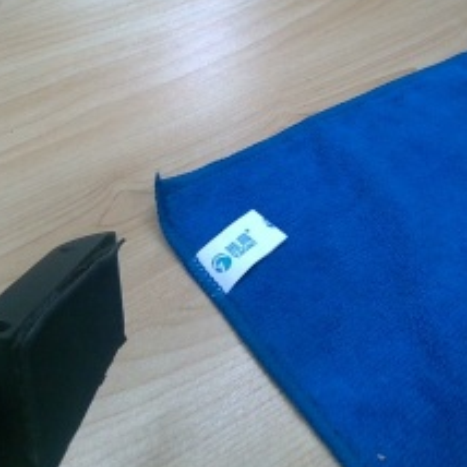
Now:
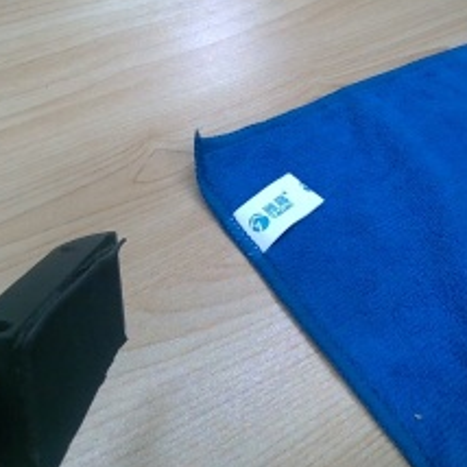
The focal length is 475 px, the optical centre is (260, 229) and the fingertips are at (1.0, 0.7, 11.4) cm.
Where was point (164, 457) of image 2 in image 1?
out of view
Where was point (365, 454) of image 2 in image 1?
out of view
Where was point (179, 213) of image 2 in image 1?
[142, 256]
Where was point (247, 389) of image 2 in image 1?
[210, 435]
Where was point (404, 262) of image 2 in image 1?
[369, 296]
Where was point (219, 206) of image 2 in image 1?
[182, 247]
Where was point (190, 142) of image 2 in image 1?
[152, 184]
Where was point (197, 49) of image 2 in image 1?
[164, 84]
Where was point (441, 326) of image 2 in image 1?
[406, 361]
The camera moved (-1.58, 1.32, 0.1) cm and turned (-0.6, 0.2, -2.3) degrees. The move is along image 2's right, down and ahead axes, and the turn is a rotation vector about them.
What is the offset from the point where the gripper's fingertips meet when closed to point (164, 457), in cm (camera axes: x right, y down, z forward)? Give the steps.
Same point in image 1: out of view, so can't triangulate
Depth by eye ≈ 14.0 cm
Right of the camera = (x − centre x) × depth / focal length = (164 − 260) × 14.0 / 475 = -2.8 cm
Down from the camera = (y − centre y) × depth / focal length = (457 − 229) × 14.0 / 475 = 6.7 cm
Offset = (right, down, depth) − fingertips = (-2.8, 6.7, 14.0) − (1.0, 0.7, 11.4) = (-3.8, 6.0, 2.6) cm
Is that point where the fingertips would close? no
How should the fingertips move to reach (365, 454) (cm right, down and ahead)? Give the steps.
Same point in image 1: out of view, so can't triangulate
Depth by eye ≈ 14.9 cm
Right of the camera = (x − centre x) × depth / focal length = (365 − 260) × 14.9 / 475 = 3.3 cm
Down from the camera = (y − centre y) × depth / focal length = (454 − 229) × 14.9 / 475 = 7.1 cm
Offset = (right, down, depth) − fingertips = (3.3, 7.1, 14.9) − (1.0, 0.7, 11.4) = (2.3, 6.4, 3.5) cm
Is that point where the fingertips would close? no
